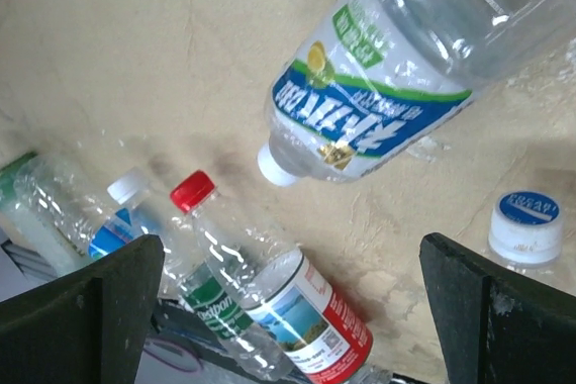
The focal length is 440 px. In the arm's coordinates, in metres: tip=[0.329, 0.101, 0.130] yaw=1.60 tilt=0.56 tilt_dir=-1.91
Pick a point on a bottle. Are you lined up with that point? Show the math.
Bottle: pixel (264, 272)
Going straight down, the gripper lands at: (358, 157)
Gap right in the image ≈ -0.069 m
Gap up in the image ≈ -0.138 m
Image right, in the arm's axes = (cos(yaw), sin(yaw)) = (cos(1.60), sin(1.60)) = (-0.029, 1.000)
Image up, in the arm's axes = (-sin(yaw), cos(yaw)) = (-1.000, -0.029)
Move = gap right * image right + gap up * image up = -0.069 * (-0.029, 1.000) + (-0.138) * (-1.000, -0.029) = (0.140, -0.065) m
New position = tip + move = (0.329, 0.101) + (0.140, -0.065) = (0.469, 0.036) m
Distance to move = sqrt(0.140^2 + (-0.065)^2) = 0.154 m
Lined up (within 0.02 m)? 0.154 >= 0.02, so no
